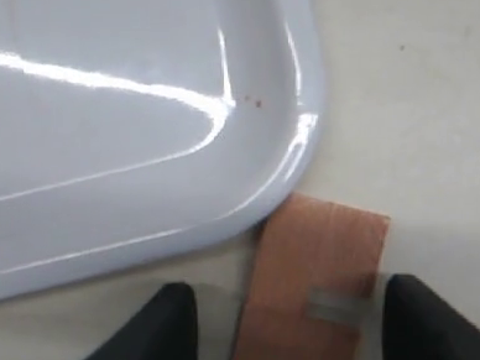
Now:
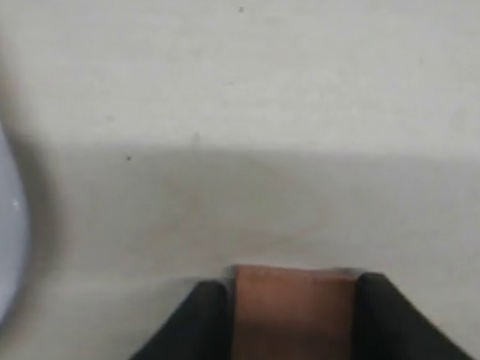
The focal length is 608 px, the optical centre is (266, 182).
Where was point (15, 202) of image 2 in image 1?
[310, 82]
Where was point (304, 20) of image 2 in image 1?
out of view
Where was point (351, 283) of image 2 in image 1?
on the gripper
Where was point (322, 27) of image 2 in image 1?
out of view
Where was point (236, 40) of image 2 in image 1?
out of view
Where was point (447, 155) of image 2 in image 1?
out of view
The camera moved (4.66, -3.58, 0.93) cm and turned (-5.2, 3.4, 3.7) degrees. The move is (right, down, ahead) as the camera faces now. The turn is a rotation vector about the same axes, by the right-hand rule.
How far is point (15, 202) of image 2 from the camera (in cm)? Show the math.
In image 1: (310, 82)
Lens distortion: small
Without the rotation = (310, 82) rotated by (5.2, -3.4, -3.7) degrees = (266, 23)
Shift in x = 266 − 15 = 251 px
Pixels from centre = 266 − 266 = 0 px
Depth = (focal length × move right − pixels from centre × move ahead) / shift = (608 × 4.66 − 0 × 0.93) / 251 = (2833.28 − 0) / 251 = 2833.28 / 251 = 11.3 cm
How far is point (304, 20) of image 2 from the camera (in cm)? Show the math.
In image 1: out of view, so can't triangulate
Depth ≈ 12.3 cm
